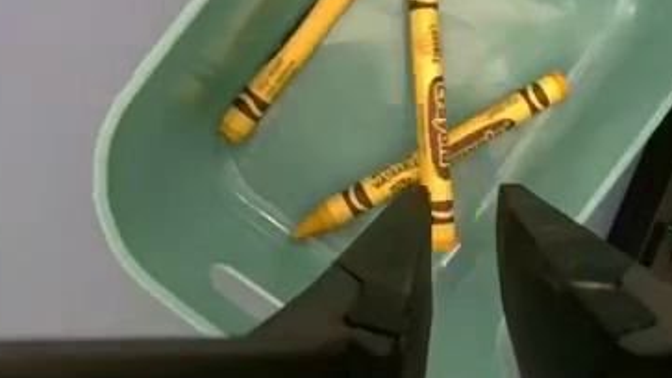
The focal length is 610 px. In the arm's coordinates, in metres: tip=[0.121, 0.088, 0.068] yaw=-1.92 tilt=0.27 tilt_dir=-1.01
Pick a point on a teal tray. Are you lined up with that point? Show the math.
Teal tray: pixel (382, 56)
Spot straight below the gripper: (415, 140)
Error right in the picture ≈ -0.007 m
Error up in the picture ≈ 0.023 m
Picture right, in the arm's axes = (cos(yaw), sin(yaw)) = (cos(-1.92), sin(-1.92)) = (-0.342, -0.940)
Picture up, in the arm's axes = (-sin(yaw), cos(yaw)) = (0.940, -0.342)
Move = error right · picture right + error up · picture up = -0.007 · (-0.342, -0.940) + 0.023 · (0.940, -0.342) = (0.024, -0.001) m
New position = tip + move = (0.121, 0.088) + (0.024, -0.001) = (0.145, 0.087) m
Distance to move = √(0.024² + (-0.001)²) = 0.024 m
Lined up (within 0.02 m)? 0.024 ≥ 0.02, so no
